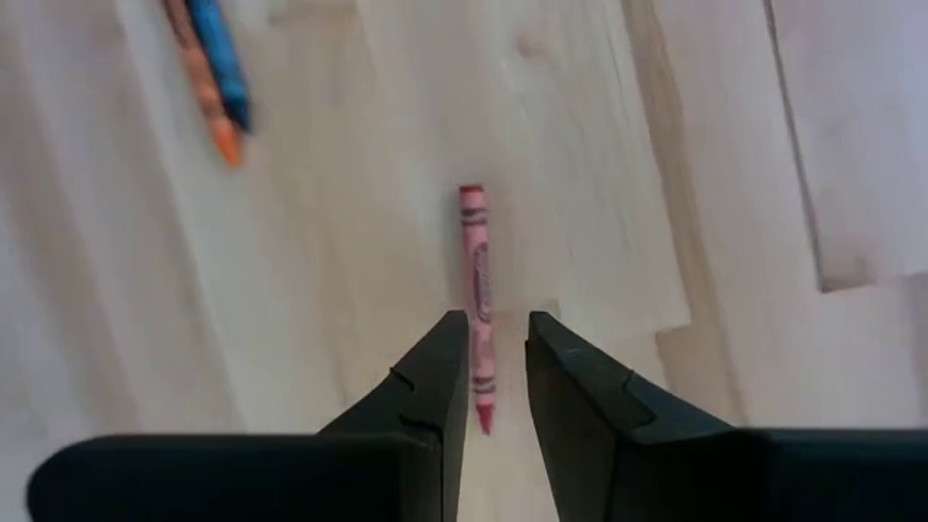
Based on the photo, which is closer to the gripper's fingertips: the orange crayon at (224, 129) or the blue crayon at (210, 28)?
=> The orange crayon.
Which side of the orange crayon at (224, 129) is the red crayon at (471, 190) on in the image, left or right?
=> Right.
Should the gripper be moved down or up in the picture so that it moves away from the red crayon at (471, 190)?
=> Down.
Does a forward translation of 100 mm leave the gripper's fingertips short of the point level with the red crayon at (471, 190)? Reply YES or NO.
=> NO.
